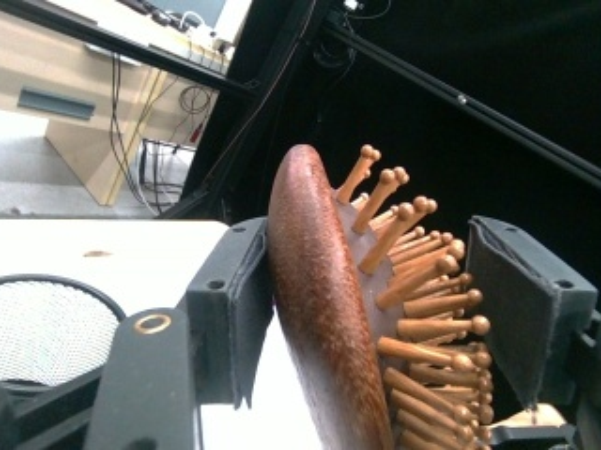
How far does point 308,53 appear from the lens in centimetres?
142.0

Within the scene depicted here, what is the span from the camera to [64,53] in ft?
4.174

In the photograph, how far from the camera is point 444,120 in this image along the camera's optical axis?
3.971 ft

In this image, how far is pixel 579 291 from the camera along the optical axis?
0.068 m

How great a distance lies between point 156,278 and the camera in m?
0.470

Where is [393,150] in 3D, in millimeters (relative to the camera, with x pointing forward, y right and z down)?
(1332, 309, -246)

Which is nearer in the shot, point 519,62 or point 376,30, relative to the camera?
point 519,62

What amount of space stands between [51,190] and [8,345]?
1579 mm

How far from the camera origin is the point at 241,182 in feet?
5.208

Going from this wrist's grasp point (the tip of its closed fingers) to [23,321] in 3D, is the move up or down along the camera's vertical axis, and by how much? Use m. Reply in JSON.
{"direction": "down", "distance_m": 0.049}

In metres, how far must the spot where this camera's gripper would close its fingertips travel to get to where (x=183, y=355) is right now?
0.063

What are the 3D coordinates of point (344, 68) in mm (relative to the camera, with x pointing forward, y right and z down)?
(1446, 160, -560)

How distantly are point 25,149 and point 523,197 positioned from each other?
1.882 meters

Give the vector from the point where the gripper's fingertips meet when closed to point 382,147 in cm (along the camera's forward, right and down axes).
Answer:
(124.8, 25.9, -27.0)

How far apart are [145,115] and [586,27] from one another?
144.0cm

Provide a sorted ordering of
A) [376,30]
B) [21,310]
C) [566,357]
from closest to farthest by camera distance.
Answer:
[566,357], [21,310], [376,30]

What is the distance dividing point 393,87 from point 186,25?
2.864 feet

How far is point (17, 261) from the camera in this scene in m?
0.402

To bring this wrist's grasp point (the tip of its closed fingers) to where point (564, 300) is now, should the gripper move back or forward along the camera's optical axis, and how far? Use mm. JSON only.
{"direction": "back", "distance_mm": 44}

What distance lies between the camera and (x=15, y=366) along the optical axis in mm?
232

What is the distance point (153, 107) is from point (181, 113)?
0.398 ft

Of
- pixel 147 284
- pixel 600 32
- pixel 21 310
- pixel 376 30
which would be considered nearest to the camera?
pixel 21 310

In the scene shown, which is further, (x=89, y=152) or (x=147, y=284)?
(x=89, y=152)

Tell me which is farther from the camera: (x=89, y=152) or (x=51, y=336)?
(x=89, y=152)

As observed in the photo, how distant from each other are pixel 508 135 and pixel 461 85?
0.724 feet

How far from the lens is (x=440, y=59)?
1208mm

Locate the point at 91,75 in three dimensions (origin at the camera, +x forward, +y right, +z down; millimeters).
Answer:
(1359, -672, -482)
